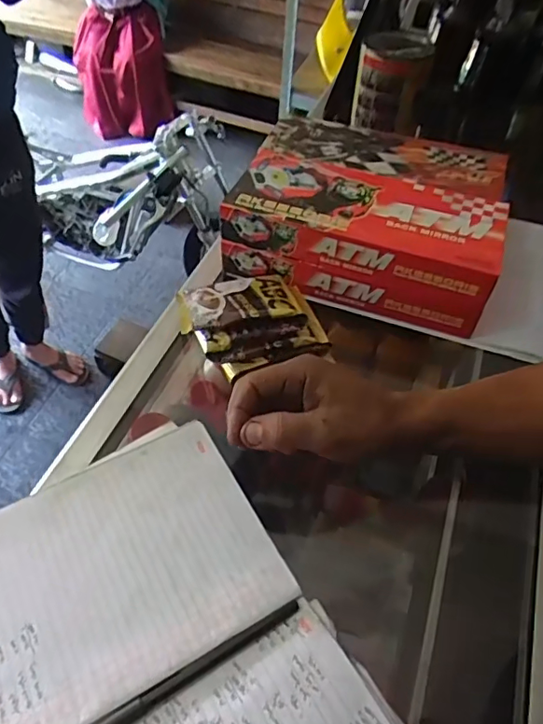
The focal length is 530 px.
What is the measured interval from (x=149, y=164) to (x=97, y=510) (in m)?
1.23

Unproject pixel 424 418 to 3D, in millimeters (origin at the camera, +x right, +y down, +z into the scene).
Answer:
(108, 40, 373)

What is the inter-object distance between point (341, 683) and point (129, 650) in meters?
0.13

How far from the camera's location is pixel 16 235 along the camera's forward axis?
135.6 cm

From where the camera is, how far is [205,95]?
2538mm

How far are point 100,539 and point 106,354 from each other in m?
1.35

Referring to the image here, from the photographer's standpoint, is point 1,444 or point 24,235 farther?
point 1,444

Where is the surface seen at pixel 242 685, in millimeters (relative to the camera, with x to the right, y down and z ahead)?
(-18, 193, 316)

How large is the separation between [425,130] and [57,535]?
0.86 meters

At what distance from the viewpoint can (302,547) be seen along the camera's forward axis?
2.791 ft

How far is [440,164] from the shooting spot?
0.56 meters

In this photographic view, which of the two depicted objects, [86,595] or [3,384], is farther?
[3,384]

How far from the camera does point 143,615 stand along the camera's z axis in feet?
1.13

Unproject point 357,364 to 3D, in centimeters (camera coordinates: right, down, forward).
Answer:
(9.8, 0.3, 59.9)

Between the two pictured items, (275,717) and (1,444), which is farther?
(1,444)

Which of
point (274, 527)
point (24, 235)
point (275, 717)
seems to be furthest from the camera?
point (24, 235)

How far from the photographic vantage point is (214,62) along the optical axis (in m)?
2.30

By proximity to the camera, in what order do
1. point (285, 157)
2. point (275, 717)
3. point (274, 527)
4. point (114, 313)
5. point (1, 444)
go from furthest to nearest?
point (114, 313) → point (1, 444) → point (274, 527) → point (285, 157) → point (275, 717)

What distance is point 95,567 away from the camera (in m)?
0.37

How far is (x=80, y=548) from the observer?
0.37 metres

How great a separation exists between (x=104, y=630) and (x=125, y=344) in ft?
4.59

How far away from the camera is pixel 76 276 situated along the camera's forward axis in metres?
1.96

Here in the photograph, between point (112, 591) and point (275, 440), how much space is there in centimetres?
14.9
